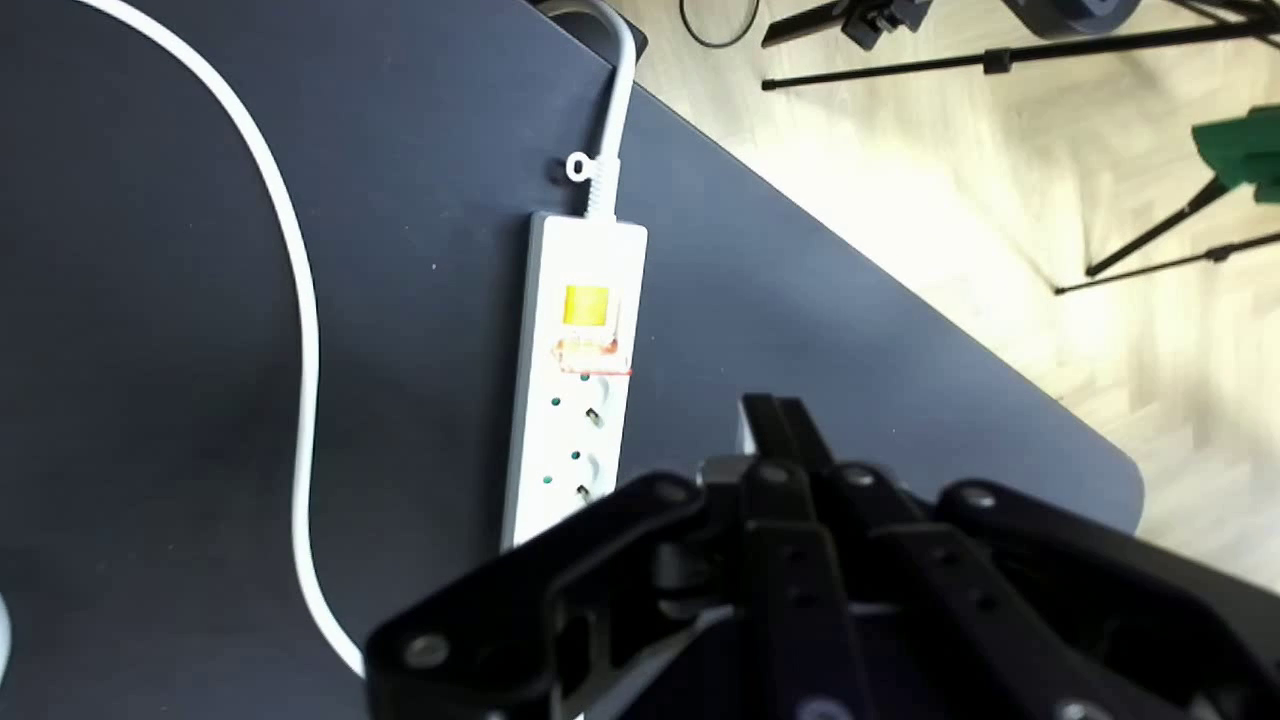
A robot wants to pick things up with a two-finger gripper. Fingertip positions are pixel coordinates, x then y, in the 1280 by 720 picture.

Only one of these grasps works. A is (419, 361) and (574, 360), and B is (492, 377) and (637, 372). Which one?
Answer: B

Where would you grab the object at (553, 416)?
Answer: [[495, 384], [634, 389]]

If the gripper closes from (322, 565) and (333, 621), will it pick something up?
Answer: No

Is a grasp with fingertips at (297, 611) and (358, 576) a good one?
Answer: Yes

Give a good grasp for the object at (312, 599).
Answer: [[287, 593], [350, 563]]

